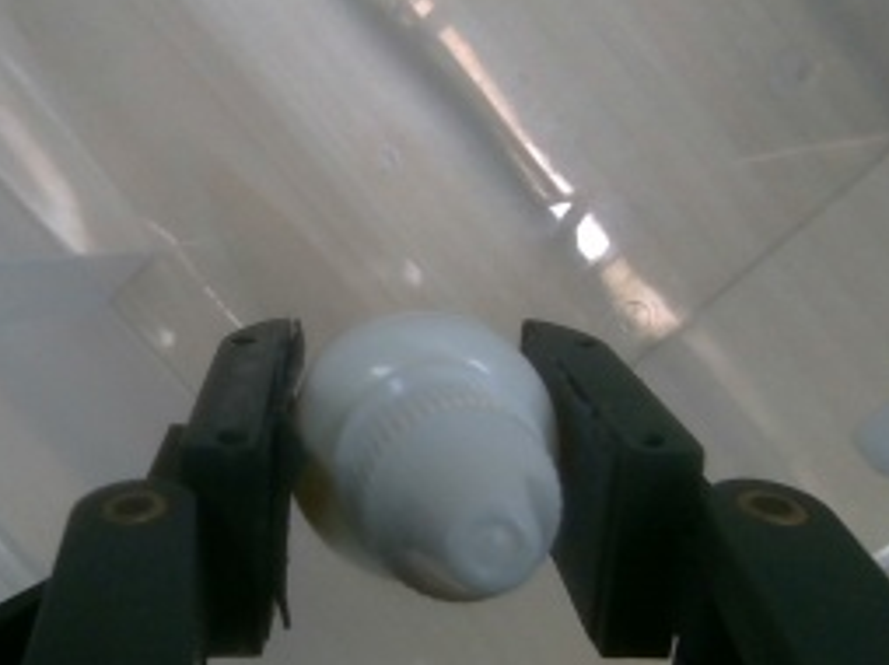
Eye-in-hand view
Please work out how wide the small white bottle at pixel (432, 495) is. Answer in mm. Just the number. 26
